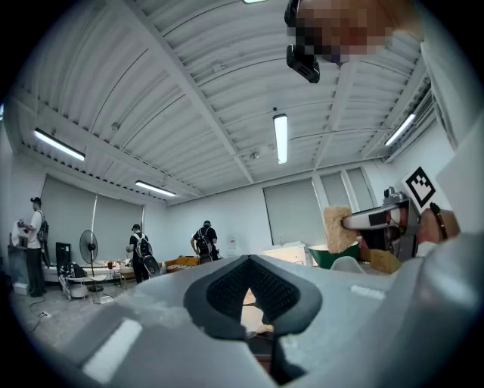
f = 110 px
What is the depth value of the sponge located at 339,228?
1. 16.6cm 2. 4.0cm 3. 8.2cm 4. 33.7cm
1
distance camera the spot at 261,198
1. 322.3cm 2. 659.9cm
1
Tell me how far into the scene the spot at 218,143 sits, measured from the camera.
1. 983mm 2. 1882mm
2
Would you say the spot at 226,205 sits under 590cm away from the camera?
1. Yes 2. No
1
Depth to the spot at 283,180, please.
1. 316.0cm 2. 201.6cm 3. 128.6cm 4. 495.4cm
1
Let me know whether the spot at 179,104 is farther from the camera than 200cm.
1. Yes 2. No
2
